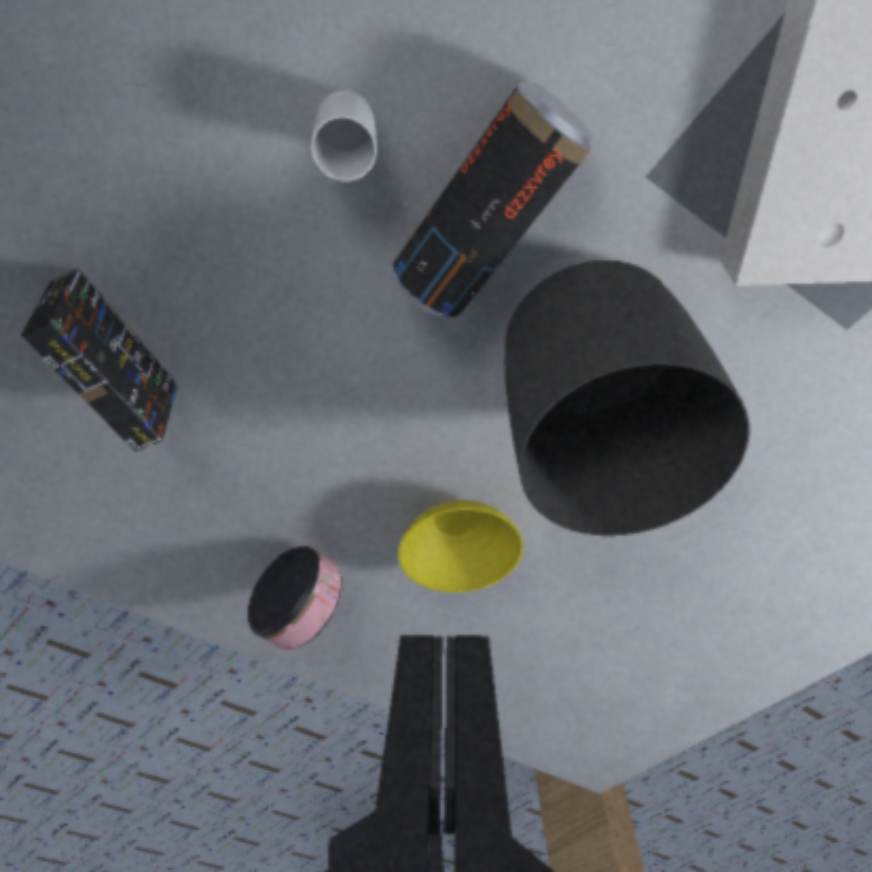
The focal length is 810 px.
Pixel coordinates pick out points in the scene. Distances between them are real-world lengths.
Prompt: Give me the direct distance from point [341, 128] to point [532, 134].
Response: 11.2 cm

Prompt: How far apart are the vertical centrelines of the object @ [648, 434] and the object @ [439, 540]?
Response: 20.0 cm

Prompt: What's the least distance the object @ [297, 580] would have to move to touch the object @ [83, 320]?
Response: 17.7 cm

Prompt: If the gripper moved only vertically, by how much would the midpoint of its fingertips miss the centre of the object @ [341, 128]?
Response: 4.4 cm

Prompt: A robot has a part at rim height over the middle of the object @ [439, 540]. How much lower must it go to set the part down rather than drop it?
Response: 3.8 cm

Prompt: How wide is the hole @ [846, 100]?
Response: 1.1 cm

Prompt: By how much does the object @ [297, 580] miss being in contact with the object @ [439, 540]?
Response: 5.2 cm

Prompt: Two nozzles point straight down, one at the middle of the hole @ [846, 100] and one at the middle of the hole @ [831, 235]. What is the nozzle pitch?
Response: 8.2 cm

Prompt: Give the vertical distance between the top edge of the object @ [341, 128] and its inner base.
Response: 3.8 cm

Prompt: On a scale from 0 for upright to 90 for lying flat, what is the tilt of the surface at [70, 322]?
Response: 1 deg

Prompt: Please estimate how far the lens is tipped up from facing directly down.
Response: 40 deg

